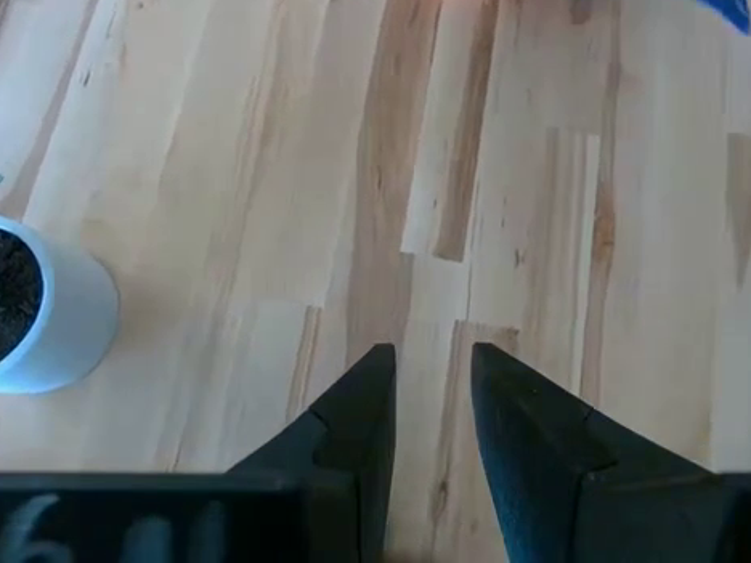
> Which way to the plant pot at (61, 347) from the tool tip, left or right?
left
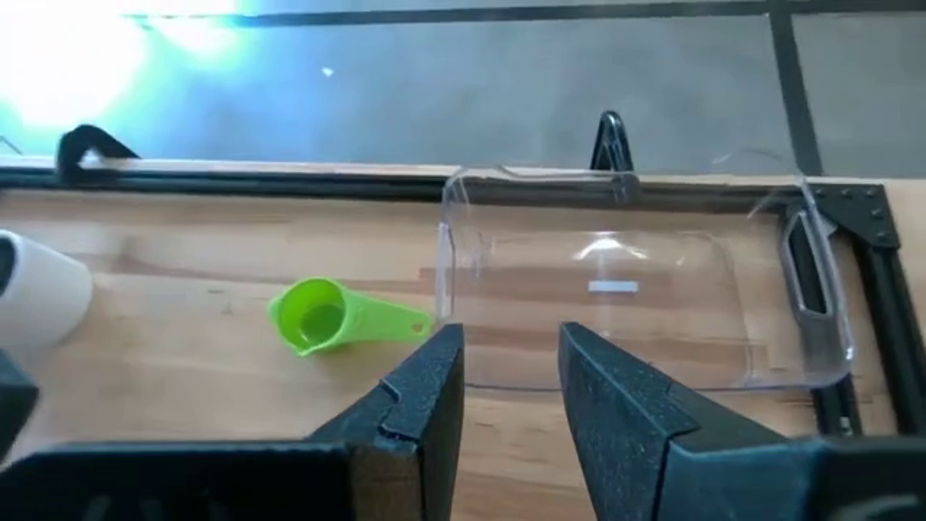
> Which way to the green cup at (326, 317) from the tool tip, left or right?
left
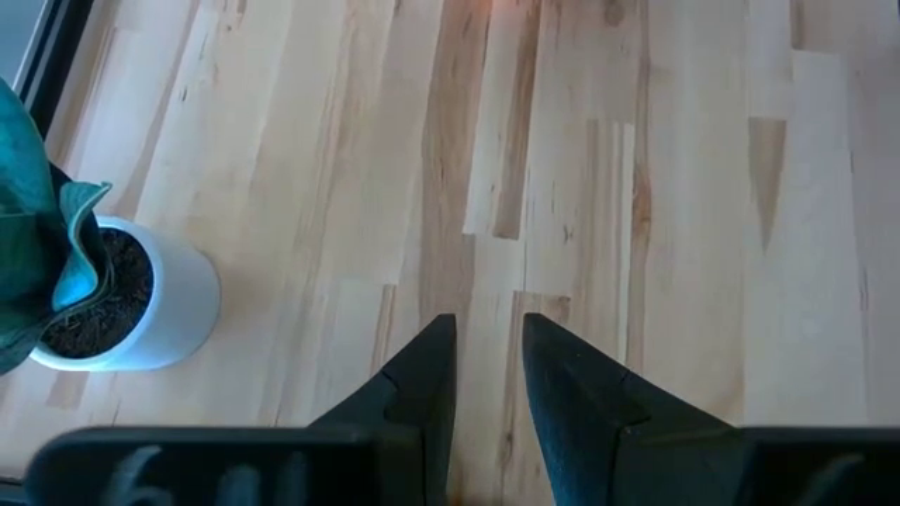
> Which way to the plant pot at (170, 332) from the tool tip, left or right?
left
